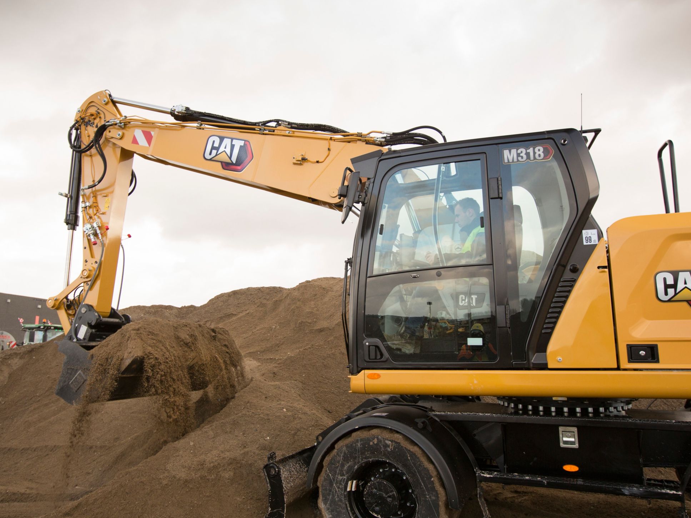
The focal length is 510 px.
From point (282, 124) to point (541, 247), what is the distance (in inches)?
117

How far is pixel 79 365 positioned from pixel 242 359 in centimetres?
279

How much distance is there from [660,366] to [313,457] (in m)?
2.39

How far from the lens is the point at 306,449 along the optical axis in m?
4.28

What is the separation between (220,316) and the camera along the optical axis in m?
14.2

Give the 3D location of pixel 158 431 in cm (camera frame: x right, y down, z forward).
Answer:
(-218, 201, 591)

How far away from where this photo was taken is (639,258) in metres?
3.11

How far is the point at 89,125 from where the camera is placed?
236 inches

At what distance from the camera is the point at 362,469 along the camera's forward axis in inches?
145

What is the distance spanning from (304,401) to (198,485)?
293 cm

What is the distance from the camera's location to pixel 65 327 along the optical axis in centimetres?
580

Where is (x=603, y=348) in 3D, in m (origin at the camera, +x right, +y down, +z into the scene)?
(1.55, 0.54, 3.09)

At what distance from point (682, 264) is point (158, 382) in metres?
4.58

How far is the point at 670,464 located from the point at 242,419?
14.3ft

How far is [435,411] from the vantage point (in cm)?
380

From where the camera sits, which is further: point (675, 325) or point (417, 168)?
point (417, 168)

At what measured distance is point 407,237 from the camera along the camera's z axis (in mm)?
3700

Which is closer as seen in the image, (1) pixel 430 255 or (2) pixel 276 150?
(1) pixel 430 255

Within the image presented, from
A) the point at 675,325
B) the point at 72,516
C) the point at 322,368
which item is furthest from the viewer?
the point at 322,368

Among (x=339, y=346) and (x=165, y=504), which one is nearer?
(x=165, y=504)

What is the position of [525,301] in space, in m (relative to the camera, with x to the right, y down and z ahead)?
(1.16, 0.28, 3.30)

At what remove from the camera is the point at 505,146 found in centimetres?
356

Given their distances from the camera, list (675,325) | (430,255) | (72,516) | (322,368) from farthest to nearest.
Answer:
(322,368) > (72,516) > (430,255) > (675,325)
